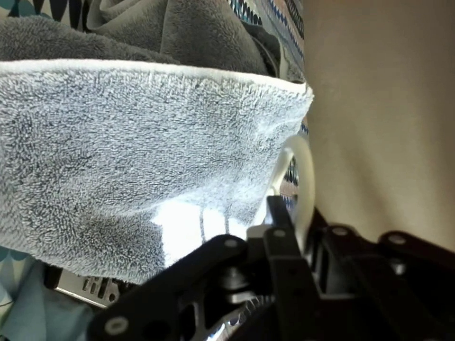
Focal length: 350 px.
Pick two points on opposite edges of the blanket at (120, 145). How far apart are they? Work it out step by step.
Actual size ≈ 15.4 cm
Edge pixels: (107, 277), (129, 61)
Apparent size = √((129 - 107)² + (277 - 61)²) = 217 px
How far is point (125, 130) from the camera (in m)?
0.225
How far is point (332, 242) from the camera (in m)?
0.122
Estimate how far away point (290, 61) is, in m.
0.299
